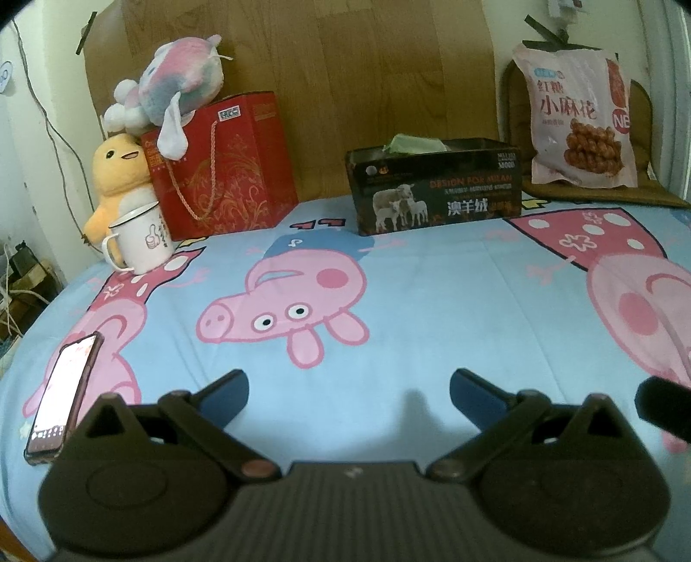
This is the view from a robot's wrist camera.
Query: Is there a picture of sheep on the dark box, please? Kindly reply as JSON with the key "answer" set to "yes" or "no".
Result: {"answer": "yes"}
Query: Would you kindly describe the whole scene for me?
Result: A surface covered with a light blue cartoon pig cloth holds several items along its back edge, including plush toys, a mug, boxes and a snack bag. A phone lies at the left side, and a black gripper reaches in from the bottom. Brown wood-look panelling stands behind the items.
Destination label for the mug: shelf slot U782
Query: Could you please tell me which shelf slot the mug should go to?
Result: The mug should go to shelf slot U782.
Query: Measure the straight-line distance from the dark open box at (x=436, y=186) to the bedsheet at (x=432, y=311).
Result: 16.1 centimeters
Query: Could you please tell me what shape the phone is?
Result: The phone is a flat rectangle with rounded corners.
